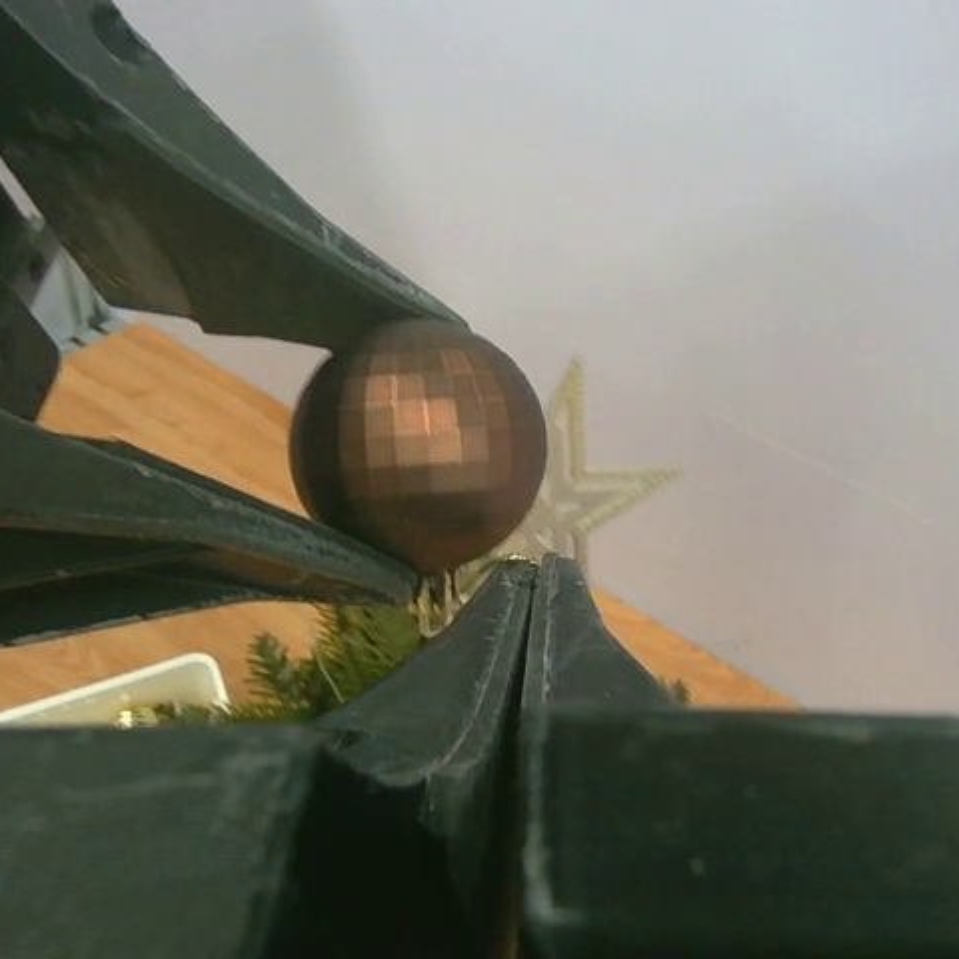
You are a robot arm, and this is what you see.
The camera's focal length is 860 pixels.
Along the viewing direction, how far away is the brown faceted ball at pixel (420,430)?
(a) 14.5 cm
(b) 8.8 cm
(c) 5.4 cm

(a)

What would you say the width of the brown faceted ball at pixel (420,430) is?
(a) 1.6 cm
(b) 7.9 cm
(c) 4.6 cm
(d) 2.7 cm

(c)

